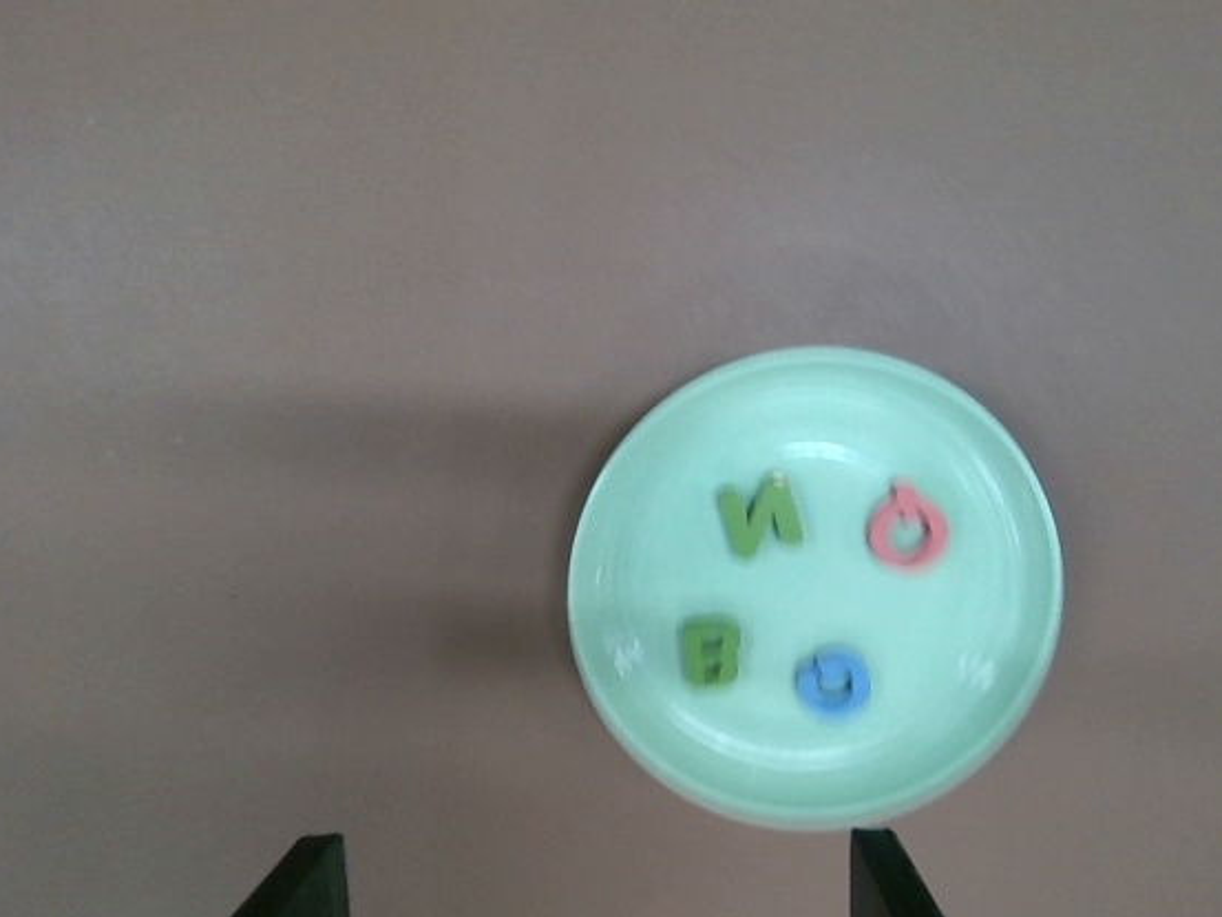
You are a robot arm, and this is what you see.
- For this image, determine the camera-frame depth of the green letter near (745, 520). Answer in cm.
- roughly 35.8 centimetres
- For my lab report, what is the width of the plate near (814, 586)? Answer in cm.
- roughly 20.1 centimetres
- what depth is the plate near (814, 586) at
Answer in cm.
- roughly 36.4 centimetres
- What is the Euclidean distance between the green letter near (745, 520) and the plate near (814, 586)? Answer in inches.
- roughly 1.6 inches
